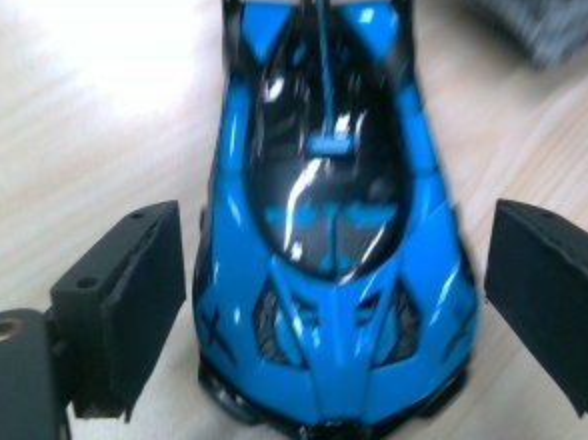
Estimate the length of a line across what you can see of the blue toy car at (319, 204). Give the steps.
True span ~ 6.1 cm
Edges: (209, 204), (449, 204)
Span in the image = 449 - 209 = 240 px
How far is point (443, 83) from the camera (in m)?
0.172
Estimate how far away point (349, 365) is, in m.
0.093
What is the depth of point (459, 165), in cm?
14.9
